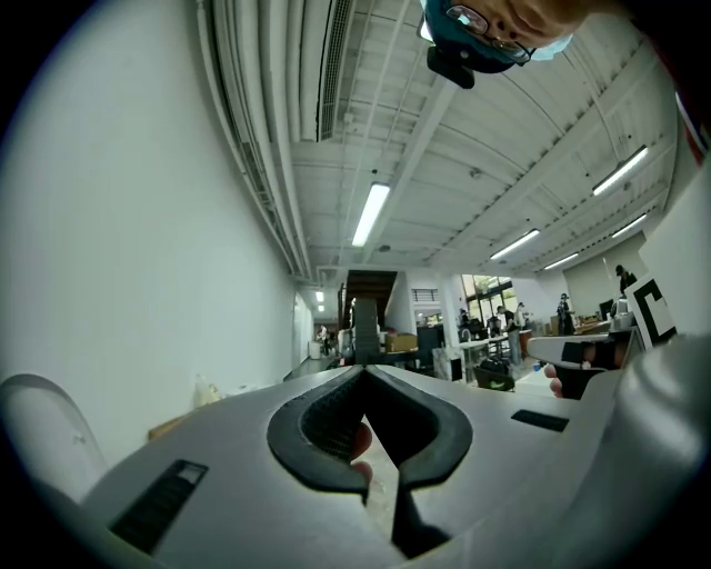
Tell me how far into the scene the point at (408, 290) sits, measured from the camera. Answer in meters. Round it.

3.65 m

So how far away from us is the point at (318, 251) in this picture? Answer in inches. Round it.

128 in

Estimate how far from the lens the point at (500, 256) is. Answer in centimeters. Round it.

297 cm

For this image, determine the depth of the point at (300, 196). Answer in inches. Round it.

76 in

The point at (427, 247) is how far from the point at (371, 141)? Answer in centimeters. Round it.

240 cm

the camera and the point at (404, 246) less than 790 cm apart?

yes

